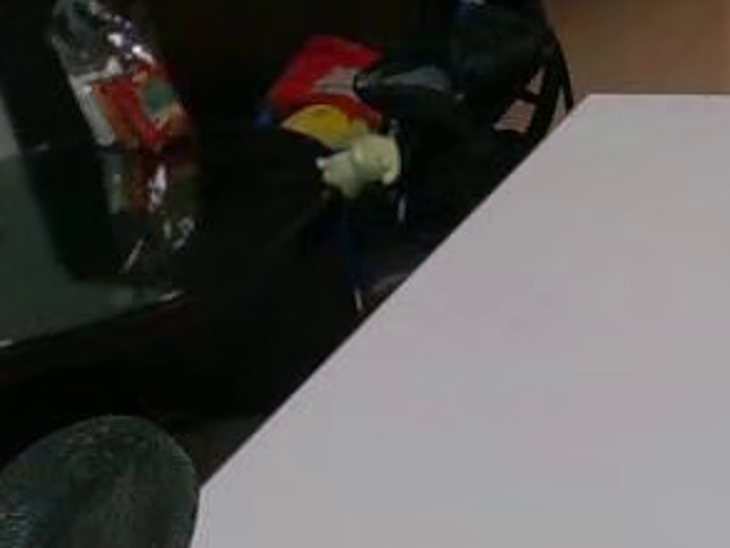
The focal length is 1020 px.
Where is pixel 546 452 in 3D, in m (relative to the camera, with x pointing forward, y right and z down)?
(0.358, 0.066, 0.064)

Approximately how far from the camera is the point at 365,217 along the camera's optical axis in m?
1.21

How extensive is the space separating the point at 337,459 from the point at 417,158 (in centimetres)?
84.9

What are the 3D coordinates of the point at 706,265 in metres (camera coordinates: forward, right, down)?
(0.463, 0.158, -0.004)

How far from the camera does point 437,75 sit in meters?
1.21

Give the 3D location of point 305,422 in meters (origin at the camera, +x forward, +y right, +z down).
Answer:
(0.398, -0.023, 0.059)

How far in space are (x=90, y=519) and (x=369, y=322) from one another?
38.3 centimetres

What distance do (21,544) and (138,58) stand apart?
1433mm

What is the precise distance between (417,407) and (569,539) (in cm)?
9.8

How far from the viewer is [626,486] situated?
33.4 centimetres

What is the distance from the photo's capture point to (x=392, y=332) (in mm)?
451

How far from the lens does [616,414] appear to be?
37.2 cm

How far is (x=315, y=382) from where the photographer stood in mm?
422

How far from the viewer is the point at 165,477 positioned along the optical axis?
0.10 meters

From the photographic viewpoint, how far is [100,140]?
147.9 cm

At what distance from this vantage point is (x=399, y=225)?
1207 millimetres
